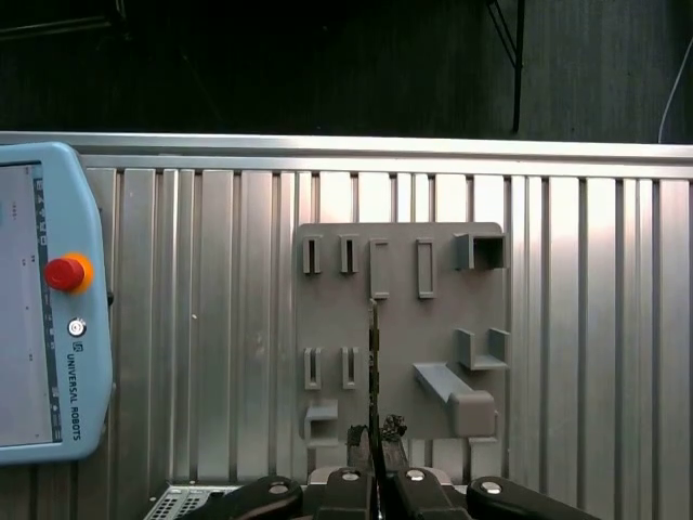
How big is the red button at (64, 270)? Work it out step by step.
True span ≈ 2.8 cm
Edges: (64, 258), (64, 290)
Span in the image = 290 − 258 = 32 px
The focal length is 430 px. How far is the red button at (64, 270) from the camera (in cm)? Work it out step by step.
Depth = focal length × true span ÷ span in the image = 430 × 2.8 ÷ 32 = 37.6 cm
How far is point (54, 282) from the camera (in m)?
0.369
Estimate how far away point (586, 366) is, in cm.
44.0
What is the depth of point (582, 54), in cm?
130.3
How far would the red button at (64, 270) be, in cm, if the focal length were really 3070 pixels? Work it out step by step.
Depth = focal length × true span ÷ span in the image = 3070 × 2.8 ÷ 32 = 268.6 cm
